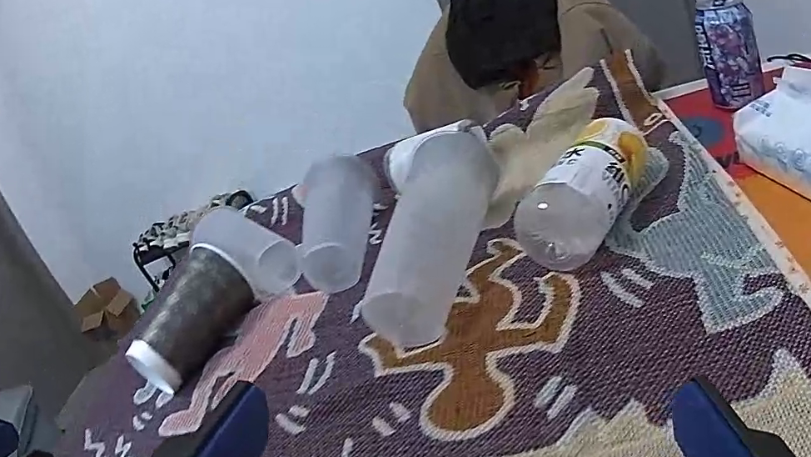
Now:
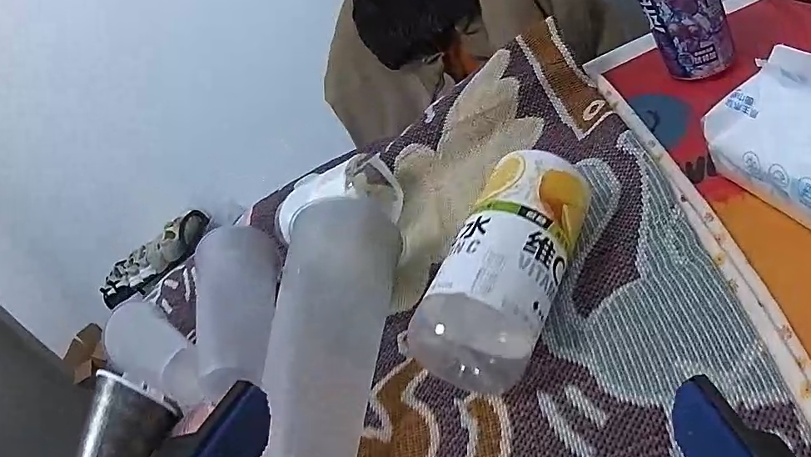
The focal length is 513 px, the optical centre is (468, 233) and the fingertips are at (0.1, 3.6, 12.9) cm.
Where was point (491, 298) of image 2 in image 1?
[584, 189]
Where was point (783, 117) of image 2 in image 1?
[787, 115]
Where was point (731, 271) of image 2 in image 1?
[744, 210]
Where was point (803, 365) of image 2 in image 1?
[791, 261]
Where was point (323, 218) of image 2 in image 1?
[447, 146]
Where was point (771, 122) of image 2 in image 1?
[779, 118]
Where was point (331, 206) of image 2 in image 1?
[449, 140]
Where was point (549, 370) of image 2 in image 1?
[610, 260]
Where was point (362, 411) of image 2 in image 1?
[457, 286]
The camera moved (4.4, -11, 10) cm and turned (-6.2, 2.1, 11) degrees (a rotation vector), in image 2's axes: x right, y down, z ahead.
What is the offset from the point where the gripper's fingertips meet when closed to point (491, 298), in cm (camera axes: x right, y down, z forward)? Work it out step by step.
Match in image 1: (584, 189)
Lens distortion: small
With the camera's turn undone = (584, 189) rotated by (6.2, -2.1, -11) degrees = (550, 113)
Parallax in y = 113 − 298 = -185 px
Pixels from centre = 113 − 233 = -120 px
Depth = (focal length × move down − pixels from centre × move ahead) / parallax = (513 × (-11) − (-120) × 10) / (-185) = (-5643 − (-1200)) / (-185) = -4443 / (-185) = 24.0 cm
Right of the camera = (x − centre x) × depth / focal length = (491 − 468) × 24.0 / 513 = 1.1 cm
Down from the camera = (y − centre y) × depth / focal length = (298 − 233) × 24.0 / 513 = 3.0 cm
From the fingertips = (right, down, depth) − fingertips = (1.1, 3.0, 24.0) − (0.1, 3.6, 12.9) = (1.0, -0.6, 11.1) cm
Between the fingers? no
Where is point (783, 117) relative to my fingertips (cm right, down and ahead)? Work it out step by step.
Match in image 1: (787, 115)
Lens distortion: too large to triangulate
Estimated depth ≈ 22.1 cm
Right of the camera ≈ 16.0 cm
Down from the camera ≈ -5.9 cm
From the fingertips = (right, down, depth) − fingertips = (16.0, -5.9, 22.1) − (0.1, 3.6, 12.9) = (15.9, -9.5, 9.2) cm
Between the fingers? no
